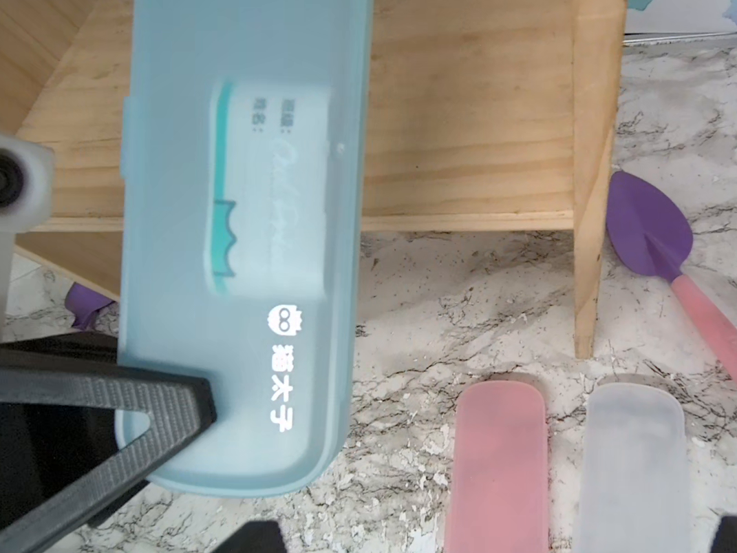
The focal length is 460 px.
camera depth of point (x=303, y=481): 0.153 metres
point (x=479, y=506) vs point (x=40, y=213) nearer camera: Point (x=40, y=213)
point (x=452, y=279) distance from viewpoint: 0.451 metres
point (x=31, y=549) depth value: 0.157 metres
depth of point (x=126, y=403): 0.154 metres
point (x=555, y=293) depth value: 0.402 metres
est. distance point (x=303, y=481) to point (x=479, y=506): 0.235 metres
